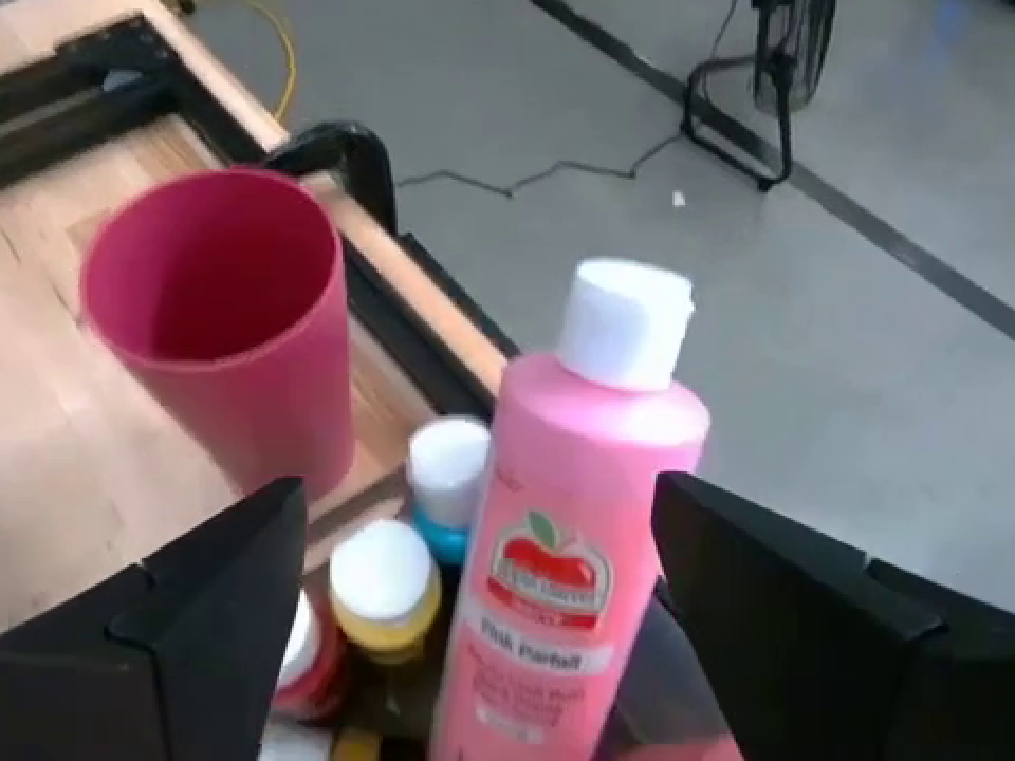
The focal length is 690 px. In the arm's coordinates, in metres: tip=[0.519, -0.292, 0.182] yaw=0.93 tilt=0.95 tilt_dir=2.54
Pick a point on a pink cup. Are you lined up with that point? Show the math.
Pink cup: at (225, 328)
Spot straight below the gripper: (484, 624)
Error right in the image ≈ -0.091 m
Error up in the image ≈ 0.113 m
Image right, in the arm's axes = (cos(yaw), sin(yaw)) = (cos(0.93), sin(0.93)) = (0.598, 0.802)
Image up, in the arm's axes = (-sin(yaw), cos(yaw)) = (-0.802, 0.598)
Move = error right × image right + error up × image up = -0.091 × (0.598, 0.802) + 0.113 × (-0.802, 0.598) = (-0.145, -0.005) m
Target = tip + move = (0.519, -0.292) + (-0.145, -0.005) = (0.374, -0.297) m
Length of the move = √((-0.145)² + (-0.005)²) = 0.145 m
Lined up (within 0.02 m)? 0.145 ≥ 0.02, so no
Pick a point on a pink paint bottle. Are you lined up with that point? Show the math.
Pink paint bottle: at (571, 554)
Spot straight below the gripper: (484, 624)
Error right in the image ≈ 0.020 m
Error up in the image ≈ 0.010 m
Image right, in the arm's axes = (cos(yaw), sin(yaw)) = (cos(0.93), sin(0.93)) = (0.598, 0.802)
Image up, in the arm's axes = (-sin(yaw), cos(yaw)) = (-0.802, 0.598)
Move = error right × image right + error up × image up = 0.020 × (0.598, 0.802) + 0.010 × (-0.802, 0.598) = (0.004, 0.022) m
Target = tip + move = (0.519, -0.292) + (0.004, 0.022) = (0.523, -0.270) m
Length of the move = √(0.004² + 0.022²) = 0.022 m
Lined up (within 0.02 m)? 0.022 ≥ 0.02, so no
